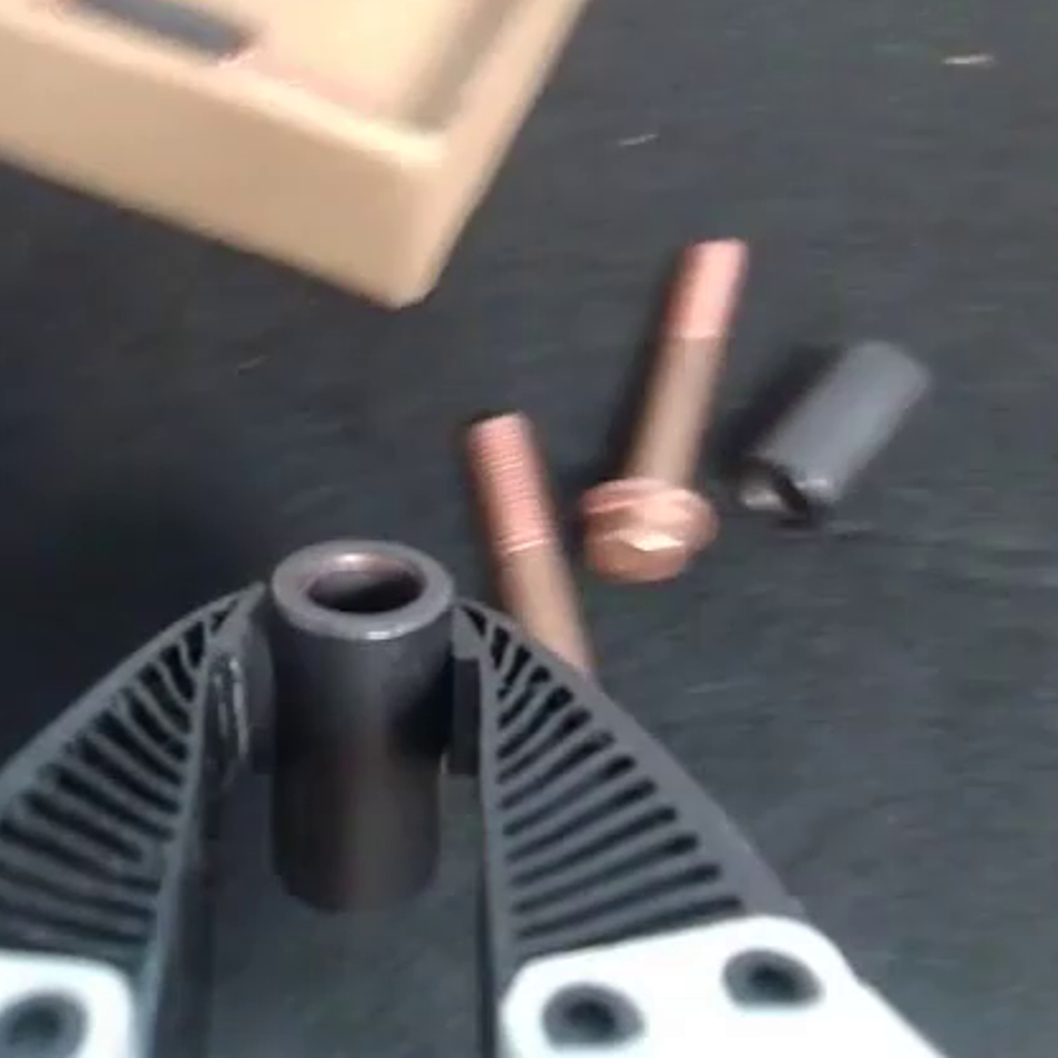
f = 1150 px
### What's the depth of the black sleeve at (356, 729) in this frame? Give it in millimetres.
121 millimetres

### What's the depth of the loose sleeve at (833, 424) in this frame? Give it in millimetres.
218 millimetres

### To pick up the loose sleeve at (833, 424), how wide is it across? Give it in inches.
0.7 inches

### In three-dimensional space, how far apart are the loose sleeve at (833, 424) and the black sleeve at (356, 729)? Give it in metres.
0.134 metres

